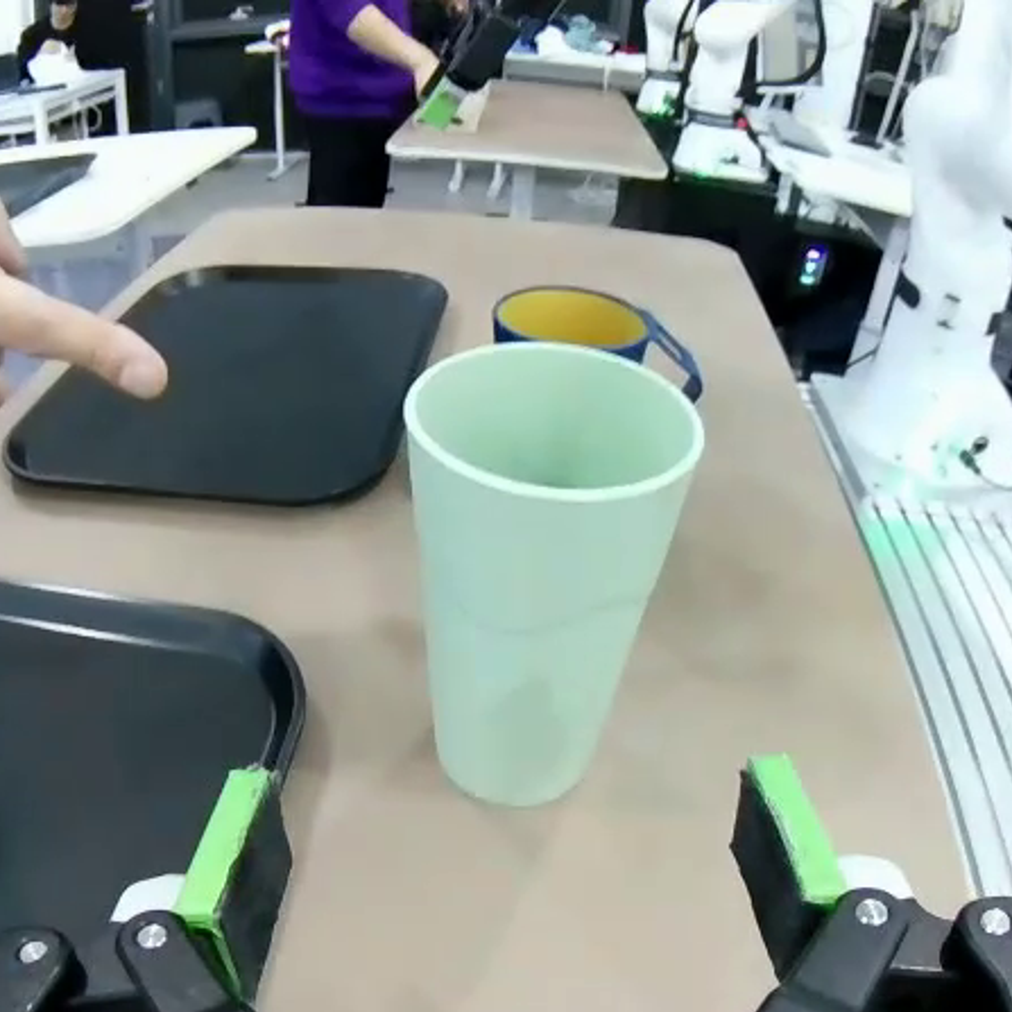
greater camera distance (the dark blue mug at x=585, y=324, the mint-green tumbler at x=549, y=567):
The dark blue mug
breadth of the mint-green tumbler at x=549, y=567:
7.4 cm
